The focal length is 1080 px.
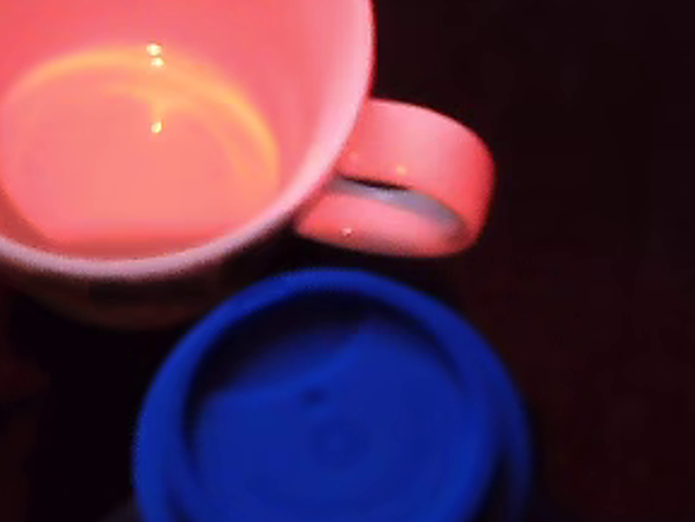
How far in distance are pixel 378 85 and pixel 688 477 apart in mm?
115

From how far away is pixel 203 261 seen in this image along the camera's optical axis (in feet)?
0.540

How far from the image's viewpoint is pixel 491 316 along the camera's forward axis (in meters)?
0.253

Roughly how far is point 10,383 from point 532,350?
0.117 metres

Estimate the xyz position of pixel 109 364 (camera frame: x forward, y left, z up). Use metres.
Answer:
(0.235, 0.052, -0.023)

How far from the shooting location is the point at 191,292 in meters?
0.185

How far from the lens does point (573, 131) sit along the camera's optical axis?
268mm

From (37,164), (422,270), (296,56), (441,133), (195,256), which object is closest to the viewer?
(195,256)

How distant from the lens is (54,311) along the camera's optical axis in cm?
23.5

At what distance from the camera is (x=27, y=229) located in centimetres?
22.6

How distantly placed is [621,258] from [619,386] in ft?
0.100

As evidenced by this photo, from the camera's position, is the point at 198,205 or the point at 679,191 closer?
the point at 198,205

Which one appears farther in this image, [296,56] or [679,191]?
[679,191]

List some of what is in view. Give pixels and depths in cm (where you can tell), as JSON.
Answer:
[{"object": "empty coffee cup", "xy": [109, 39], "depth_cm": 23.0}, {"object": "blue capsule", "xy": [330, 448]}]

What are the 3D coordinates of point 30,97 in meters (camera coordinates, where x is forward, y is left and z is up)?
(0.229, 0.068, 0.035)

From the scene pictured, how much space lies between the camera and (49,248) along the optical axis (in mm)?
228

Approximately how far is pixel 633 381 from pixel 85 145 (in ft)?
0.444

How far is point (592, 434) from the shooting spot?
0.250 metres
